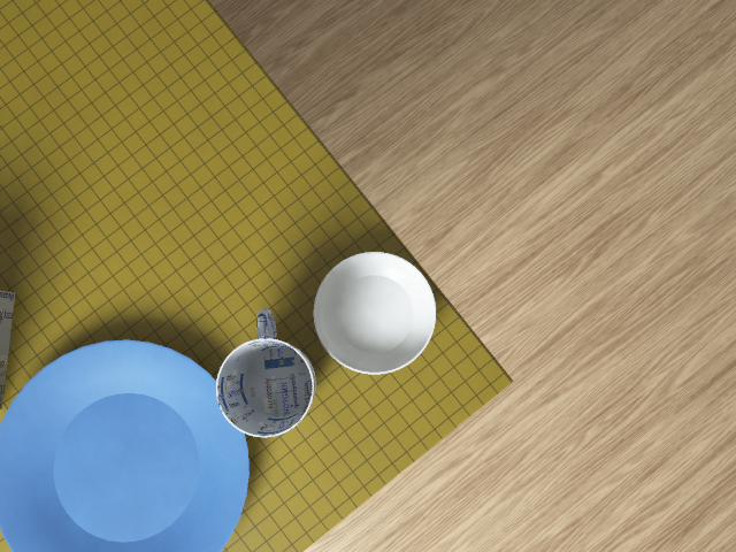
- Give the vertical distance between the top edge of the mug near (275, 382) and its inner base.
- 4.0 inches
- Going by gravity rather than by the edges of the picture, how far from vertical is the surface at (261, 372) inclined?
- 90 degrees
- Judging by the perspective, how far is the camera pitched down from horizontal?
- 84 degrees
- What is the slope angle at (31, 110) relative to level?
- 0 degrees
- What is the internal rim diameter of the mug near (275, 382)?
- 3.4 inches
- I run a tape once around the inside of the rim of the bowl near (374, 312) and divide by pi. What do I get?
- 4.8 inches
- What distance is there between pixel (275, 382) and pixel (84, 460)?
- 8.4 inches
